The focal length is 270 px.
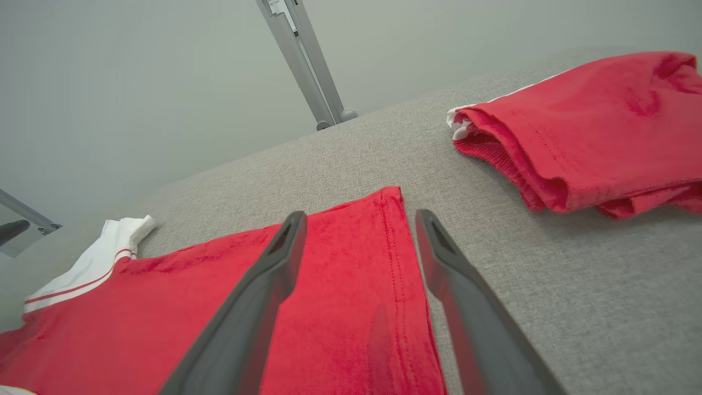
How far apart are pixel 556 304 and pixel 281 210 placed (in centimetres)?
21.5

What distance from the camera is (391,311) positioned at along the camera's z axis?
0.513 ft

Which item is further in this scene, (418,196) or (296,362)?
(418,196)

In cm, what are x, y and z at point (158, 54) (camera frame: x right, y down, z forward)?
(-38.7, -28.6, 53.6)

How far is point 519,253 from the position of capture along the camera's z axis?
159 millimetres

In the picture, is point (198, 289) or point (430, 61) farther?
point (430, 61)

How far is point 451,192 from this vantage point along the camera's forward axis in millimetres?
206

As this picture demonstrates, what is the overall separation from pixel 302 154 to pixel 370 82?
351 millimetres

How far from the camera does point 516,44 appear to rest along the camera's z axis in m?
0.542

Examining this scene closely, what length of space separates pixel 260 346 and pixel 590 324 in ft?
0.506

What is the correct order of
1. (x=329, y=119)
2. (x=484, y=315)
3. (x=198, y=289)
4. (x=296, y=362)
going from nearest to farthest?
(x=484, y=315), (x=296, y=362), (x=198, y=289), (x=329, y=119)

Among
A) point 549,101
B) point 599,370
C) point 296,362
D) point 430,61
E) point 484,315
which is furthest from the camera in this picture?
point 430,61

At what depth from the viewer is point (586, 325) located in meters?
0.127

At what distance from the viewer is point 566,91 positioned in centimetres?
18.5

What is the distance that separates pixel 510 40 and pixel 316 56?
39.6 centimetres

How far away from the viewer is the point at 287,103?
622 mm

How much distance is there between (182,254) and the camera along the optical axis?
250mm

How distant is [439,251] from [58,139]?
0.970 metres

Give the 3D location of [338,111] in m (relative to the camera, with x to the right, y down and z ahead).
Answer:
(-0.025, -0.200, 0.643)

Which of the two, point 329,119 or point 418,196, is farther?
point 329,119

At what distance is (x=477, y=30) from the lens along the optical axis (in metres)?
0.525

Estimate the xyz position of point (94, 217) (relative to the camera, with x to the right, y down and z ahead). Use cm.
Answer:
(-41.9, 3.6, 43.2)

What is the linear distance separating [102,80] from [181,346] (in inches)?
26.17
